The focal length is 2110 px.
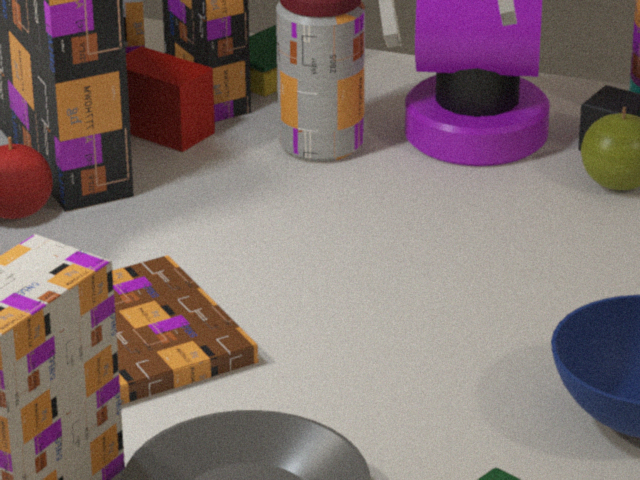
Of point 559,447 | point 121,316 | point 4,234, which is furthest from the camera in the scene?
point 4,234

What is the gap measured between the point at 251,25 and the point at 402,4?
316mm

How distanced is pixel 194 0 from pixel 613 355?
525mm

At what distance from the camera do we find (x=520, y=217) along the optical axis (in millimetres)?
1669

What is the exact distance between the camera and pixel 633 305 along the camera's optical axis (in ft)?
4.807

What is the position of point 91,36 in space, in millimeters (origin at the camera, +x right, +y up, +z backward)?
(-175, 156, -1619)

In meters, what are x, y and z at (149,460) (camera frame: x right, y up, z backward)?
(-0.109, -0.142, -1.356)

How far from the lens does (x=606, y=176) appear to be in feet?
5.517

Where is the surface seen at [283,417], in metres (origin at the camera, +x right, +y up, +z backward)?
(-0.024, -0.117, -1.391)

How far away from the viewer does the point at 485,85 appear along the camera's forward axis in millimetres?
1732

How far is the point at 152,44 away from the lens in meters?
1.959

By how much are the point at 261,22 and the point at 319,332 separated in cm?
268.3

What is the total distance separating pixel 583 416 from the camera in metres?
1.428

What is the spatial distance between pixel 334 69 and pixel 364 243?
160mm

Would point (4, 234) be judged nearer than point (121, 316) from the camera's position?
No

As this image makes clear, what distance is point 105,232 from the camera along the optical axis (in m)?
1.652

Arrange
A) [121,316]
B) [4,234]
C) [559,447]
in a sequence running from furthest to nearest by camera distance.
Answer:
[4,234]
[121,316]
[559,447]

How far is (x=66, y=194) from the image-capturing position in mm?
1673

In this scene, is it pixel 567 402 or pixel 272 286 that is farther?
pixel 272 286

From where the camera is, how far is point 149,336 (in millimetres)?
1491

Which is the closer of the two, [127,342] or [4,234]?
[127,342]

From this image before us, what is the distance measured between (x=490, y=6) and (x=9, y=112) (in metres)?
0.411

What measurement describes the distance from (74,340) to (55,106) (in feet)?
1.318
